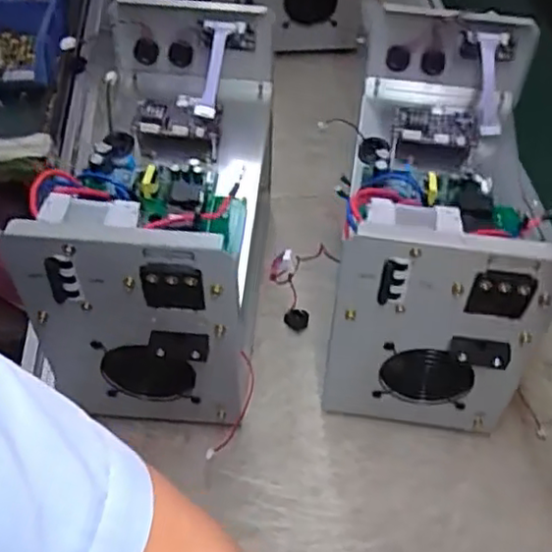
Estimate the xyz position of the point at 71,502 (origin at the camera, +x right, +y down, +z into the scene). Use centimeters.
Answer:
(-7.3, 8.1, 23.9)

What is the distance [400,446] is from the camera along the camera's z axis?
27.32 inches

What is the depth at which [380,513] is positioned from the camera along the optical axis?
646mm

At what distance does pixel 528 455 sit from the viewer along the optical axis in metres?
0.684

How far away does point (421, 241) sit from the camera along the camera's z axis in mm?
505

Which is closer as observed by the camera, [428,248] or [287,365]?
[428,248]

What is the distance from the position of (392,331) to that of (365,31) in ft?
2.283

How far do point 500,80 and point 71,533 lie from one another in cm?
69.9

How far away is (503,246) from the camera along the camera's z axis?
49.5 centimetres

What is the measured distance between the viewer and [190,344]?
1.909 ft

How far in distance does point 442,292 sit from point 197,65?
0.422 meters

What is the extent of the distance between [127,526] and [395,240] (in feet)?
1.058

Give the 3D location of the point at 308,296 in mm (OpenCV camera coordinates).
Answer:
(42, 25, 838)

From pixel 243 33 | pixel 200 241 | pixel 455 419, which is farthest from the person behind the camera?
pixel 243 33

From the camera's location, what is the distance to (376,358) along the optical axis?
2.033ft

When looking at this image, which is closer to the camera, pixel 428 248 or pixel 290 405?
pixel 428 248

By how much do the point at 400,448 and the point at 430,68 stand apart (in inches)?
17.06

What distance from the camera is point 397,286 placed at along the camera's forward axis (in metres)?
0.538

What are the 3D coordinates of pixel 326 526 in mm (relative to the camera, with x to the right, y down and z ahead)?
(49, 244, 640)

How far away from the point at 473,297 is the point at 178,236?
23.9cm

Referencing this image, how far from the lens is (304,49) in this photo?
1.166 metres

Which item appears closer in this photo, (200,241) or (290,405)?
(200,241)

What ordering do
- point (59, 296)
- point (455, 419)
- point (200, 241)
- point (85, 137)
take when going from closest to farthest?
point (200, 241), point (59, 296), point (455, 419), point (85, 137)
